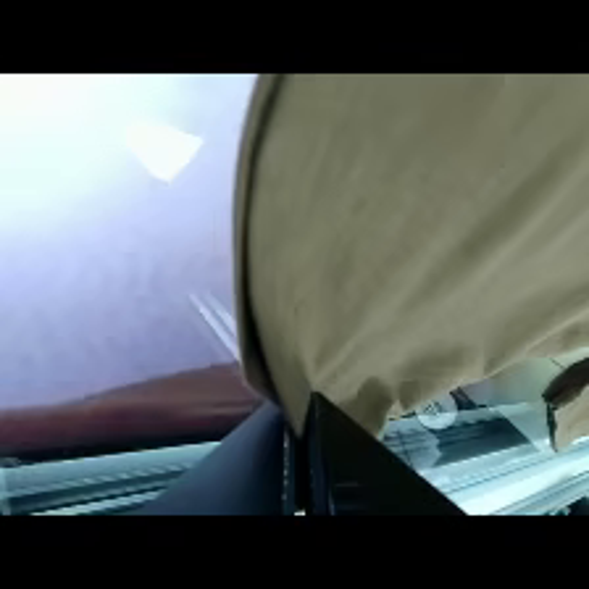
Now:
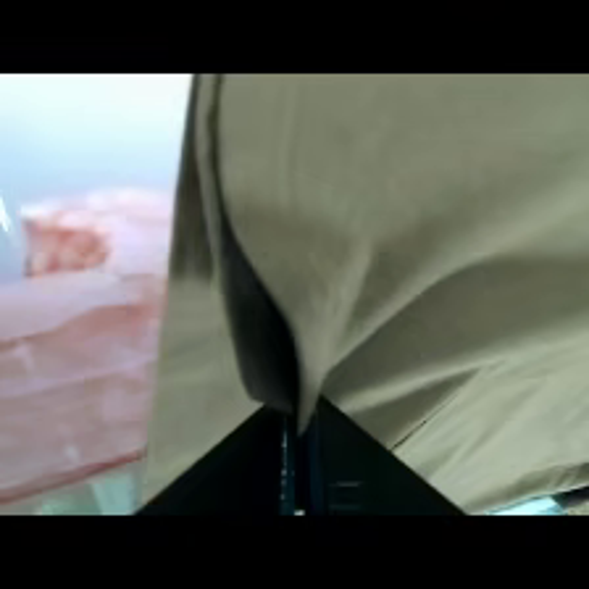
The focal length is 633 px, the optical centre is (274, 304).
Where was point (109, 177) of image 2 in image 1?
out of view
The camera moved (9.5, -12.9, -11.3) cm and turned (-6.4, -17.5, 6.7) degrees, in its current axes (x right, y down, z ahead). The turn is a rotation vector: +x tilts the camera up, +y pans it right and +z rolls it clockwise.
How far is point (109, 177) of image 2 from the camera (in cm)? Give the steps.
In image 1: out of view, so can't triangulate
Estimated depth ≈ 15.2 cm
